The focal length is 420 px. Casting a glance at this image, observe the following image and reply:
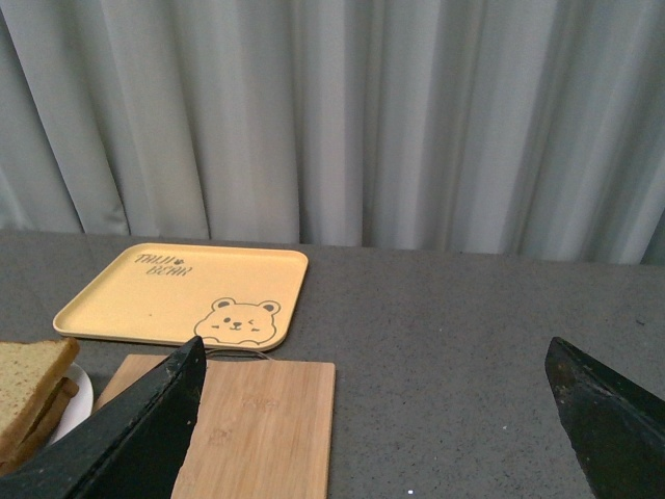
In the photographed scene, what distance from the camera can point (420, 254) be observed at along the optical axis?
0.710m

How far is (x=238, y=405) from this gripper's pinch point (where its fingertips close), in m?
0.351

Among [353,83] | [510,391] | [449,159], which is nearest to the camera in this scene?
[510,391]

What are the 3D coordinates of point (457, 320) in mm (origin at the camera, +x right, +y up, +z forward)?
(165, -88, 548)

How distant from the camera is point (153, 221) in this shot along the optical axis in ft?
2.430

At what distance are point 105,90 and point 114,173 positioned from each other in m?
0.141

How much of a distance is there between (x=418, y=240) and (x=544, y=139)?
25.0 cm

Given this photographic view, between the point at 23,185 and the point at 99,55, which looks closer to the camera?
the point at 99,55

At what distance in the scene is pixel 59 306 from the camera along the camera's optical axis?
0.583m

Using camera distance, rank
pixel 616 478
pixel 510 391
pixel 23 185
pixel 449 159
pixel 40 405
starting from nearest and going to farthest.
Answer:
1. pixel 616 478
2. pixel 40 405
3. pixel 510 391
4. pixel 449 159
5. pixel 23 185

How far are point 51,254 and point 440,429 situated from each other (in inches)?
27.06

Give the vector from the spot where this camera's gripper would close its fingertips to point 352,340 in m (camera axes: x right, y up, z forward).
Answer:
(0.017, -0.084, 0.415)

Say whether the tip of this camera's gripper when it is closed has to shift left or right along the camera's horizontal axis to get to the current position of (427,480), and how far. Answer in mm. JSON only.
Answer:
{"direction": "right", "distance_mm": 75}

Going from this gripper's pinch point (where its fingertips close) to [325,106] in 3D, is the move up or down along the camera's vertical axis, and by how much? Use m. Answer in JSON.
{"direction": "up", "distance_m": 0.241}

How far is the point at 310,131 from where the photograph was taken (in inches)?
25.29

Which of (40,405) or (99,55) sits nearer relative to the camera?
(40,405)

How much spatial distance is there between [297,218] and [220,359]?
304mm

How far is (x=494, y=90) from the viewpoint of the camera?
23.44 inches

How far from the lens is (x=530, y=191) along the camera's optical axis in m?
0.679

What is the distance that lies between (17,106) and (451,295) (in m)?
0.727

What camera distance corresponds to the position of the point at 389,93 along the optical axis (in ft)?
2.026

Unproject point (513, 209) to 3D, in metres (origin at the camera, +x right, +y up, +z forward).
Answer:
(0.295, 0.074, 0.673)

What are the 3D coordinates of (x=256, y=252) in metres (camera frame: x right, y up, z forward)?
(-0.129, 0.004, 0.696)

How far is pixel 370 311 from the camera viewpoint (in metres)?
0.567

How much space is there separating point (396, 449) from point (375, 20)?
0.541 meters

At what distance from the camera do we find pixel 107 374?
468 millimetres

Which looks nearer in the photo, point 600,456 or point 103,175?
point 600,456
